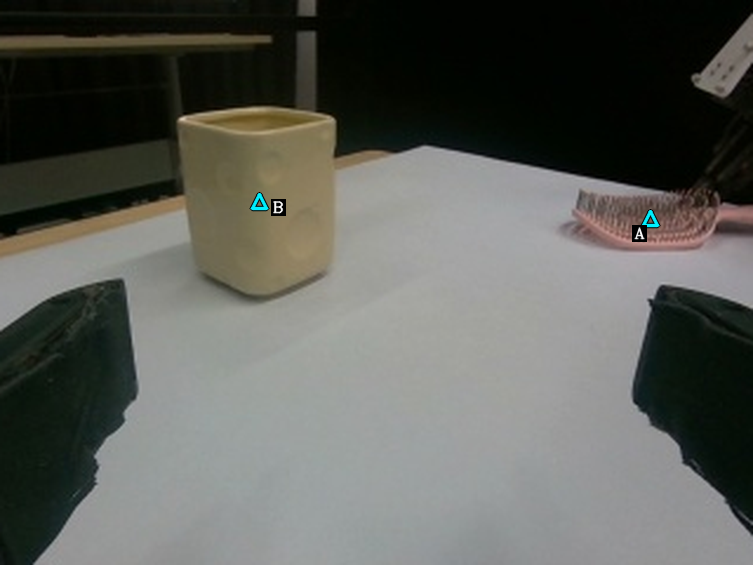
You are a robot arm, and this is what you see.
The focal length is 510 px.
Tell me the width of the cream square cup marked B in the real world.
9.6 centimeters.
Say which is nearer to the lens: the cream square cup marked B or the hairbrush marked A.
The cream square cup.
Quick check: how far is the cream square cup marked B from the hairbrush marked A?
35.5 centimeters.
